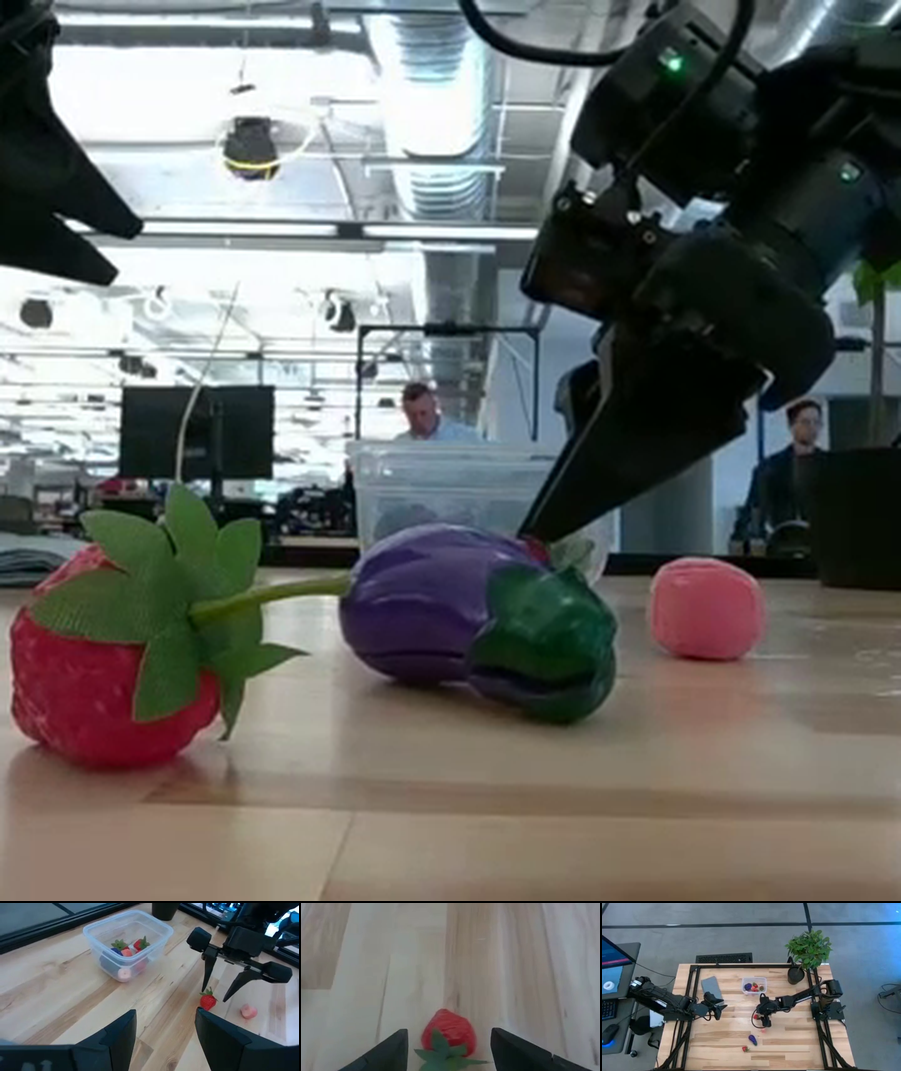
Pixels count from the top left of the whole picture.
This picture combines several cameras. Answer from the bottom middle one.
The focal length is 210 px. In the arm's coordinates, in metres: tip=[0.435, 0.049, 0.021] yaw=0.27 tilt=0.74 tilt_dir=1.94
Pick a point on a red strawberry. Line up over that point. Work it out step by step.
Red strawberry: at (448, 1034)
Spot straight below the gripper: (451, 1037)
Error right in the image ≈ -0.002 m
Error up in the image ≈ 0.001 m
Image right, in the arm's axes = (cos(yaw), sin(yaw)) = (cos(0.27), sin(0.27)) = (0.964, 0.267)
Image up, in the arm's axes = (-sin(yaw), cos(yaw)) = (-0.267, 0.964)
Move = error right × image right + error up × image up = -0.002 × (0.964, 0.267) + 0.001 × (-0.267, 0.964) = (-0.002, 0.000) m
Goal = tip + move = (0.435, 0.049) + (-0.002, 0.000) = (0.433, 0.049) m
Length of the move = √((-0.002)² + 0.000²) = 0.002 m
Lined up already (within 0.02 m)? 0.002 < 0.02, so yes
